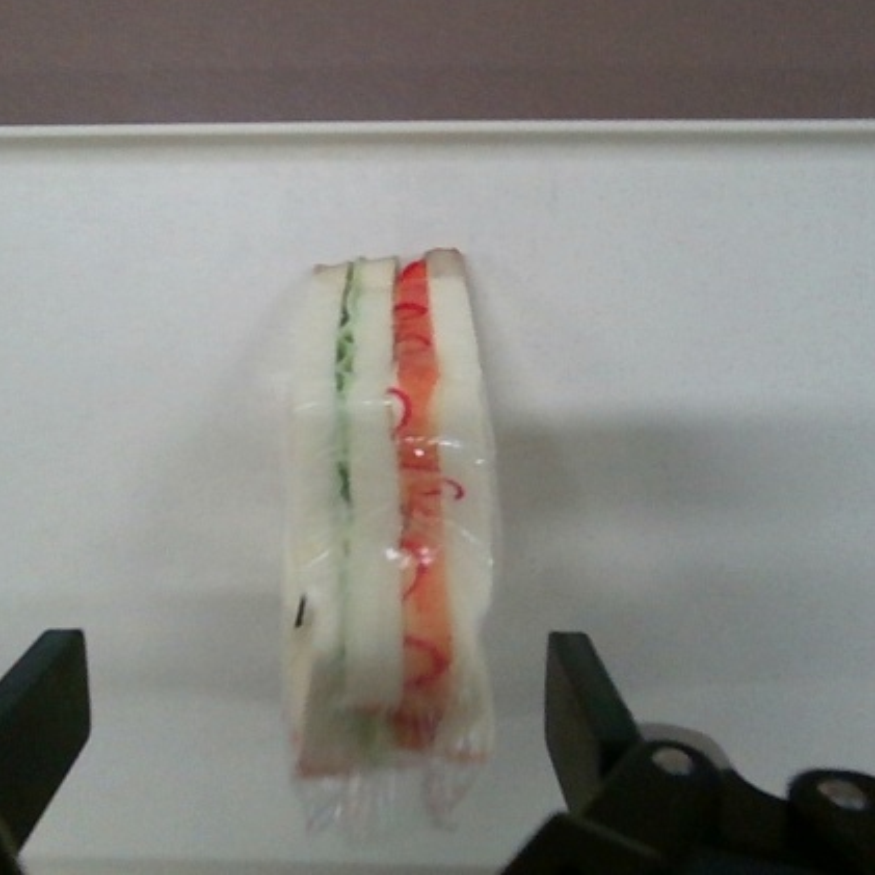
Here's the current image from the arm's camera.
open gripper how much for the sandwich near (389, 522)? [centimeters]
around 4.9 cm
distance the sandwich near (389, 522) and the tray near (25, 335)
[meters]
around 0.148 m
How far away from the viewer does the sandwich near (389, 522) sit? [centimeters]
around 18.6 cm
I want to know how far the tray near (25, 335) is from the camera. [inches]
around 10.3 in
